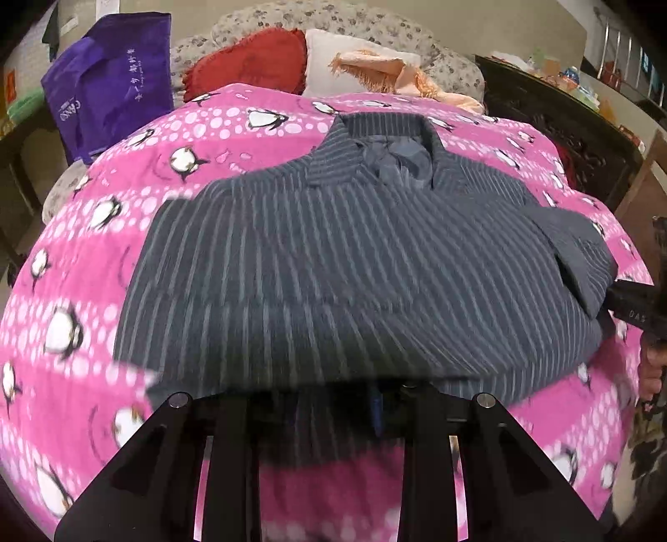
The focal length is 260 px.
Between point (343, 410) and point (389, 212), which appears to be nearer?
point (343, 410)

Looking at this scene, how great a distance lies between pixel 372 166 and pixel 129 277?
9.10 inches

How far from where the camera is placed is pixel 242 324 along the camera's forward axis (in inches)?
4.31

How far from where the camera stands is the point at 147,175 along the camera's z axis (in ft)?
0.730

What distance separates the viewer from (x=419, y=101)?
1.434 feet

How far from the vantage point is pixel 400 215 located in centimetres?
17.1

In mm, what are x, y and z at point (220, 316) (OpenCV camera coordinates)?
(-51, 20, 111)

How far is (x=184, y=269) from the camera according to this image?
0.412 ft

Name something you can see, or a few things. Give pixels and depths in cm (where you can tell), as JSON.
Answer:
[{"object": "white pillow", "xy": [320, 68], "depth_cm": 59.5}, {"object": "peach fringed cloth", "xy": [396, 71], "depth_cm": 53.7}, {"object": "pink penguin-print blanket", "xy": [84, 259]}, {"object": "dark grey pinstriped collared shirt", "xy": [334, 267], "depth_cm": 14.1}, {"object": "red cushion", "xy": [250, 63], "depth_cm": 55.7}, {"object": "purple bag", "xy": [113, 84]}]

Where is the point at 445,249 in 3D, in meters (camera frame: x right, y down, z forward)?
(0.073, -0.015, 0.153)

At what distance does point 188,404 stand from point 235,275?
75mm

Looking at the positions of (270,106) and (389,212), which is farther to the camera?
(270,106)

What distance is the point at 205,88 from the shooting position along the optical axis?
0.560m

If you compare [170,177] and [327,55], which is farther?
[327,55]

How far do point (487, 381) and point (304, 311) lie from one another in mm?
105

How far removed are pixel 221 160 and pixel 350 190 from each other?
6.46 inches

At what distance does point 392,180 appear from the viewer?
20.9cm

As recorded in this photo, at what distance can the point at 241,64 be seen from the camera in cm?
55.1
